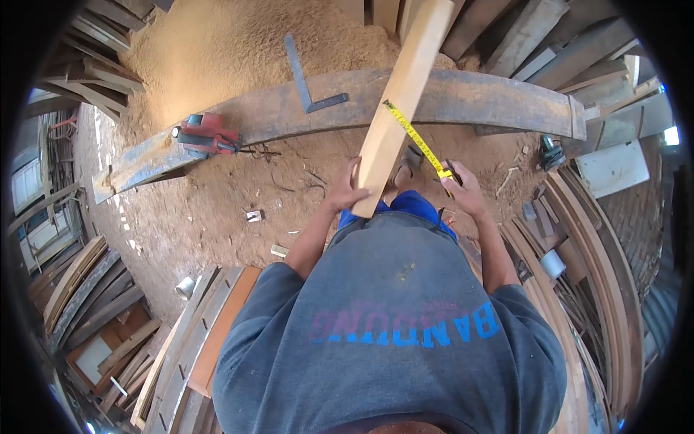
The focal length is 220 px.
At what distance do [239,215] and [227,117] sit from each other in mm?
988

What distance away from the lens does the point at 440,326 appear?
0.687 ft

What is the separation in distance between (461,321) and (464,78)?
0.685 metres

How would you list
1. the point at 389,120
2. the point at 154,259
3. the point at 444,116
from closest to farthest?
the point at 389,120, the point at 444,116, the point at 154,259

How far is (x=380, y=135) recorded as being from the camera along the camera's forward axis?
0.524 metres

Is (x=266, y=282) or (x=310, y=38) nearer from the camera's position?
(x=266, y=282)

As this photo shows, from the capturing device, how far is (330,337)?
0.208 metres

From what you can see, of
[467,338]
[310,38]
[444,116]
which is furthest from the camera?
[310,38]

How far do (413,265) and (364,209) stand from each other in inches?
10.65

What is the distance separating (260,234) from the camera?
1.478 m

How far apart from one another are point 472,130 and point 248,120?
1.183 metres

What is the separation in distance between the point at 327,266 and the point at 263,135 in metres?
0.518

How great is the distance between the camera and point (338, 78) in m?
0.566

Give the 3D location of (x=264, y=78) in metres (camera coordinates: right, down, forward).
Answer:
(-0.358, -0.610, 0.769)

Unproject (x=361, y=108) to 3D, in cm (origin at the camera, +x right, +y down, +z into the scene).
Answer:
(4.0, -32.7, 59.2)

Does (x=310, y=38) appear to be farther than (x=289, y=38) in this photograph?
Yes

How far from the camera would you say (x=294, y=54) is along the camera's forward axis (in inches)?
21.20

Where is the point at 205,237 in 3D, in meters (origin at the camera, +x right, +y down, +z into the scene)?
(-1.164, 0.141, 1.558)

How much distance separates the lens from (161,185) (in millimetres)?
1434

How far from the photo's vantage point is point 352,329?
217 mm

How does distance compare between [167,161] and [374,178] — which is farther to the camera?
[167,161]

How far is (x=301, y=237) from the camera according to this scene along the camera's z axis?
1.581 feet

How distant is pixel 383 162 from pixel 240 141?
46.6 cm
